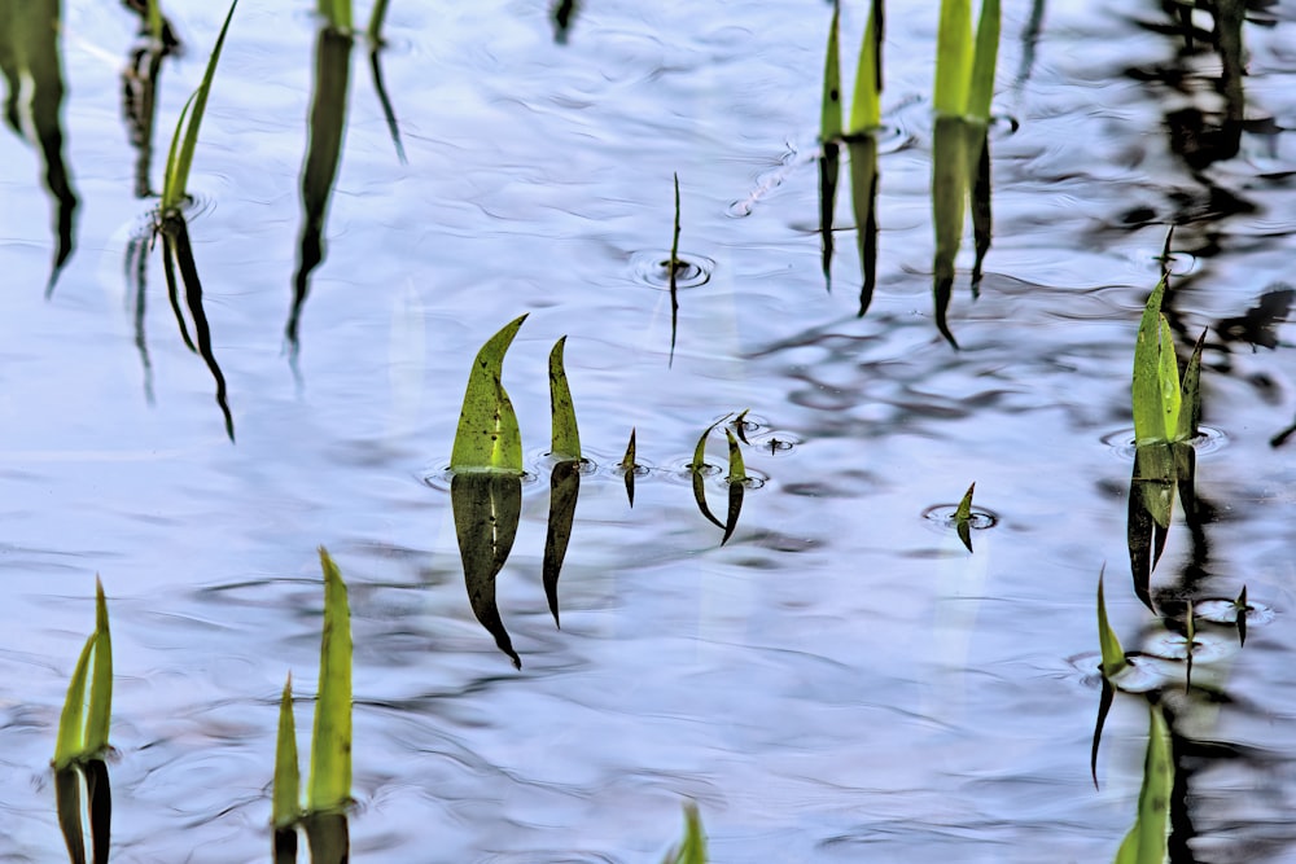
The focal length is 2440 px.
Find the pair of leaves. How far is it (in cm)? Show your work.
Location: (327, 718)
Opposite edges: (290, 827), (327, 552)
Size in pixels = √((327 - 290)² + (827 - 552)²) = 277 px
Physical size ≈ 16.0 cm
Distance from the camera = focal length · physical size / size in pixels = 2440 · 16.0 / 277 = 140.9 cm
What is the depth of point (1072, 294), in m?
1.973
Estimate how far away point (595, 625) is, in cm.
162.2
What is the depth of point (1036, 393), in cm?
185.3
